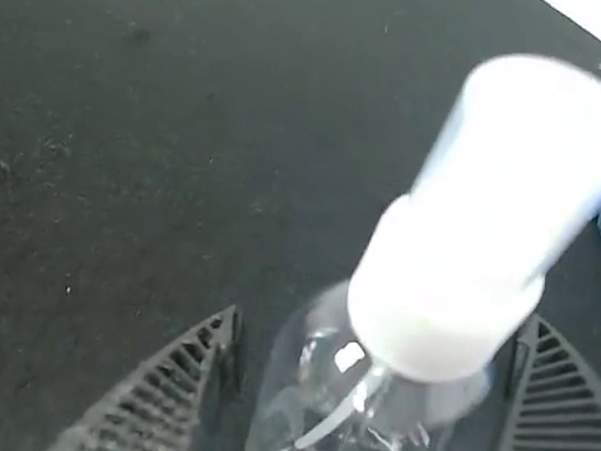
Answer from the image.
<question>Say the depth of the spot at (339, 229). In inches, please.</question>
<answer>9 inches</answer>
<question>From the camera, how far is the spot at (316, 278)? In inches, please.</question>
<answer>9 inches</answer>
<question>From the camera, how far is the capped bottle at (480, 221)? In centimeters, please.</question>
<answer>8 centimeters</answer>
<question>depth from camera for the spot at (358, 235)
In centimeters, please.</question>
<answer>24 centimeters</answer>
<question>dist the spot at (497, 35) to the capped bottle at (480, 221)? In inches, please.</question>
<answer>14 inches</answer>
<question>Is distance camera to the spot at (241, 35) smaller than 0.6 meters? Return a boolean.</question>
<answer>true</answer>
